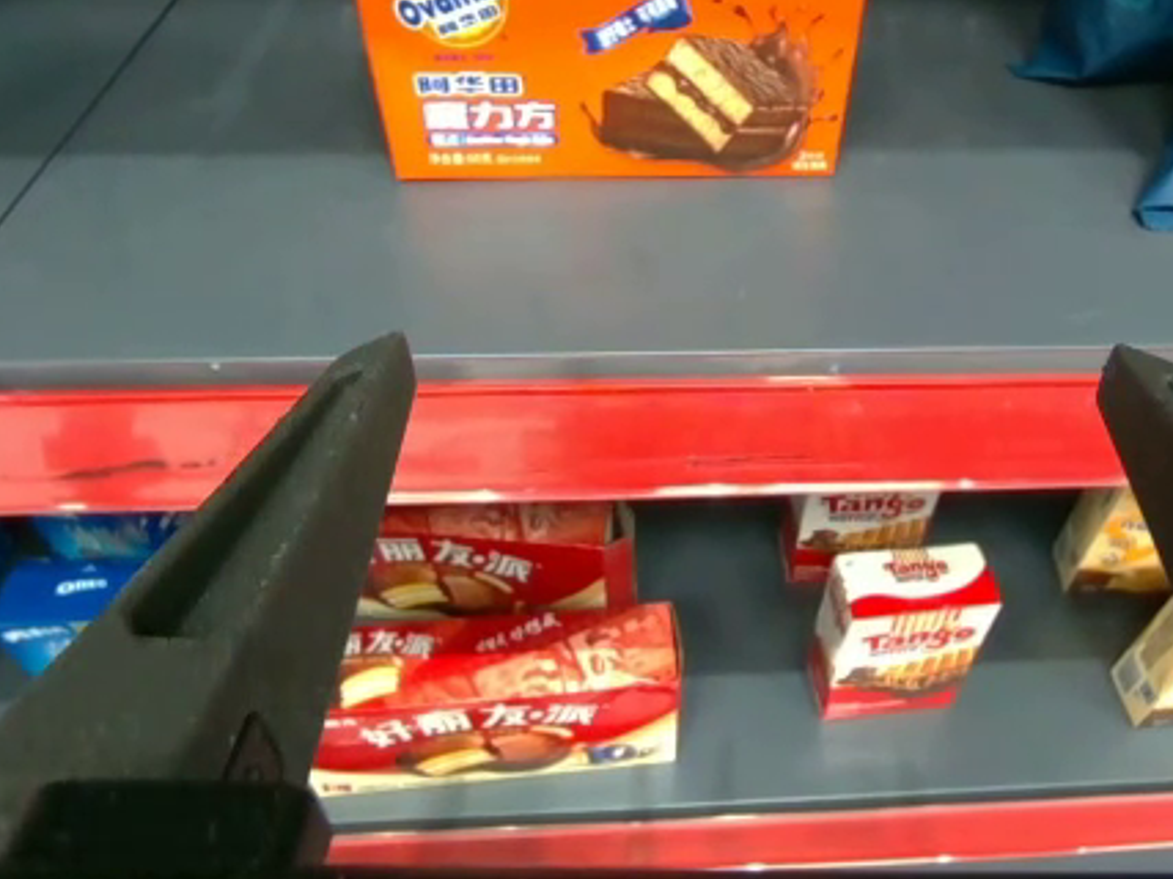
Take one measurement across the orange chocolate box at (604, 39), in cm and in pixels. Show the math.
True span ≈ 16.4 cm
Opposite edges: (366, 39), (858, 39)
Span in the image = 858 - 366 = 492 px
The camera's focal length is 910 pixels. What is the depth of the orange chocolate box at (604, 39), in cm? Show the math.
Depth = focal length × true span / span in the image = 910 × 16.4 / 492 = 30.3 cm
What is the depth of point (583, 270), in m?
0.306
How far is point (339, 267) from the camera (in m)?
0.301
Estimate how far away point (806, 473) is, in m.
0.299
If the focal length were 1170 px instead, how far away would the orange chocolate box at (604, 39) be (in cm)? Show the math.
Depth = focal length × true span / span in the image = 1170 × 16.4 / 492 = 39.0 cm
